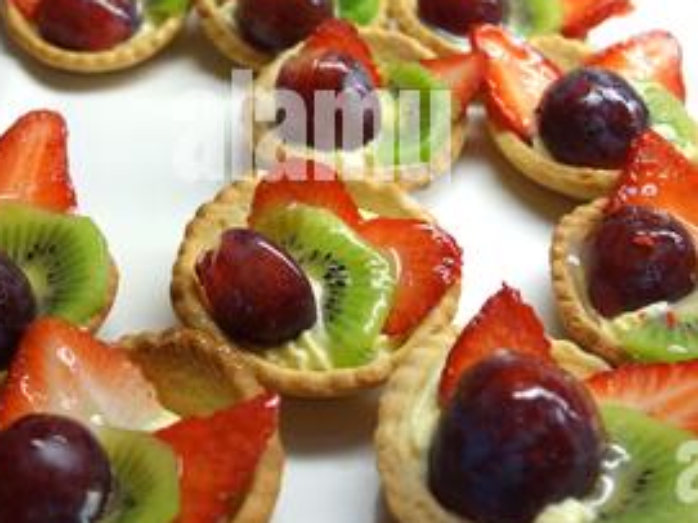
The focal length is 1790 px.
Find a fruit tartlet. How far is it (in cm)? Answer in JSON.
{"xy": [109, 485], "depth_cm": 34.5}
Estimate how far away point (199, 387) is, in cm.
37.4
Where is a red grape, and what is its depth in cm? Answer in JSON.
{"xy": [513, 441], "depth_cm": 33.5}
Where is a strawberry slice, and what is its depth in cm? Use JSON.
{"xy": [75, 380], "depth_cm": 36.4}
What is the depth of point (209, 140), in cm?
47.6
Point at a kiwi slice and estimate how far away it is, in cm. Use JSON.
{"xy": [124, 513], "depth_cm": 34.1}
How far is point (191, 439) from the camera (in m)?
0.350
